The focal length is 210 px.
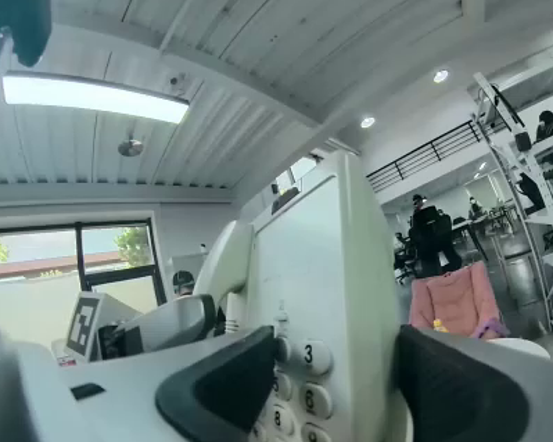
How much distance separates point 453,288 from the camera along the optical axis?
116.9 centimetres

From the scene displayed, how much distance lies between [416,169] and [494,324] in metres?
6.862

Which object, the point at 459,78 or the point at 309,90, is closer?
the point at 309,90

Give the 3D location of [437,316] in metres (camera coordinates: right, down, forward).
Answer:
(1.200, 0.758, 1.205)

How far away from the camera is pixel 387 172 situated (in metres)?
6.655

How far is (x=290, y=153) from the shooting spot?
8.057 feet

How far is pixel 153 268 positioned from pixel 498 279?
4.311 meters

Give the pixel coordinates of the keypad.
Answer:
[300, 412]

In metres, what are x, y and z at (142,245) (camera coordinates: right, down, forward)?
(-1.786, 0.313, 2.660)

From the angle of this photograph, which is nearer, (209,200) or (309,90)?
(309,90)

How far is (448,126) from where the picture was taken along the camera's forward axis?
4910 millimetres

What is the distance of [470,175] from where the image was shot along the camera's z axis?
4771 mm

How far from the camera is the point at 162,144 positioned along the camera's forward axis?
2.068 m

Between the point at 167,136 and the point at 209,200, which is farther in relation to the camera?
the point at 209,200

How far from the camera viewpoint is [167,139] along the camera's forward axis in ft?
6.599

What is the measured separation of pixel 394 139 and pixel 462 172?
2599 mm

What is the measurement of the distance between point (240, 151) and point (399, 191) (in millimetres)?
6020

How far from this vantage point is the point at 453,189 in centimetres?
514.4
